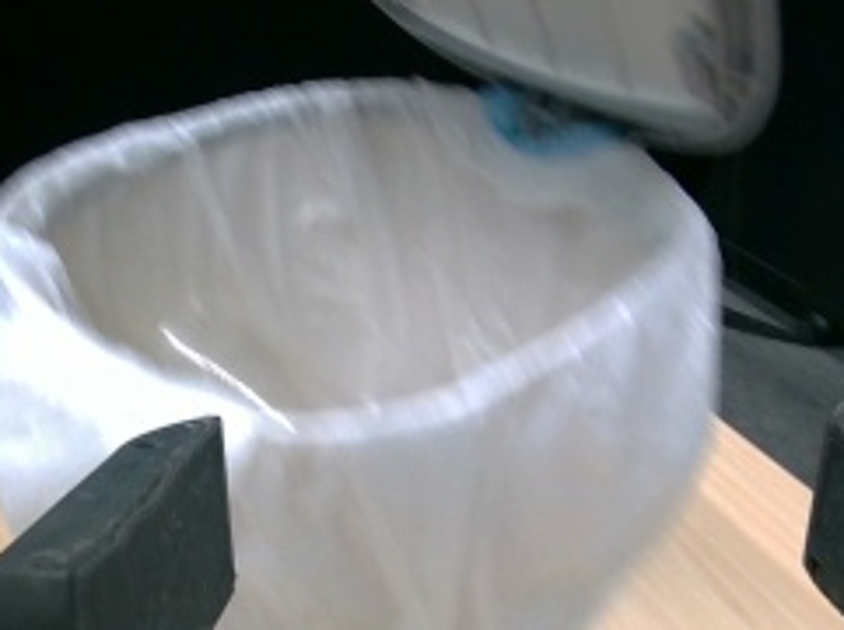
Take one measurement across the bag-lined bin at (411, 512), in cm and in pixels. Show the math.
Physical span ≈ 24.8 cm
Edge pixels: (105, 133), (593, 621)
Span in pixels = √((593 − 105)² + (621 − 133)²) = 690 px
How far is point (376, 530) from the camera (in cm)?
18.6
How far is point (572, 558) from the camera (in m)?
0.24
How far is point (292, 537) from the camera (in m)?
0.18
